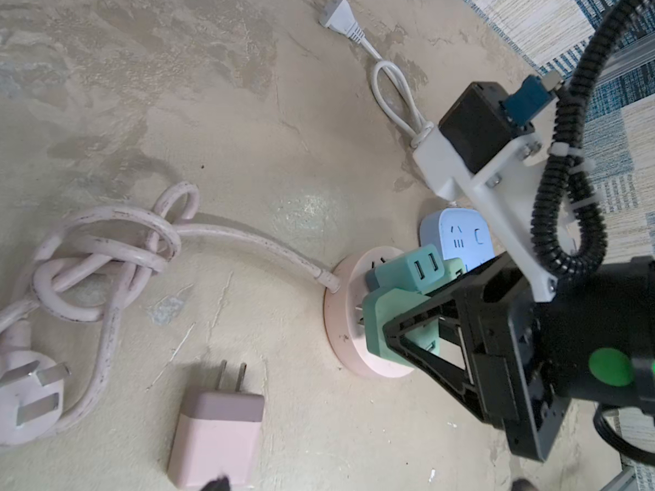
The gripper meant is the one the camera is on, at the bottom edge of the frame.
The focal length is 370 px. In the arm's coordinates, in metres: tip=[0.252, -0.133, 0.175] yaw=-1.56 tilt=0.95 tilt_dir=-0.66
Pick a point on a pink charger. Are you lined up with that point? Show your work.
Pink charger: pixel (215, 438)
Where the gripper would land if lowered vertically: (190, 398)
Error right in the image ≈ 0.013 m
Error up in the image ≈ -0.020 m
Image right, in the arm's axes = (cos(yaw), sin(yaw)) = (cos(-1.56), sin(-1.56)) = (0.011, -1.000)
Image up, in the arm's axes = (-sin(yaw), cos(yaw)) = (1.000, 0.011)
Move = error right · image right + error up · image up = 0.013 · (0.011, -1.000) + (-0.020) · (1.000, 0.011) = (-0.020, -0.013) m
Target = tip + move = (0.252, -0.133) + (-0.020, -0.013) = (0.232, -0.146) m
Length of the move = √((-0.020)² + (-0.013)²) = 0.024 m
Lined up (within 0.02 m)? 0.024 ≥ 0.02, so no
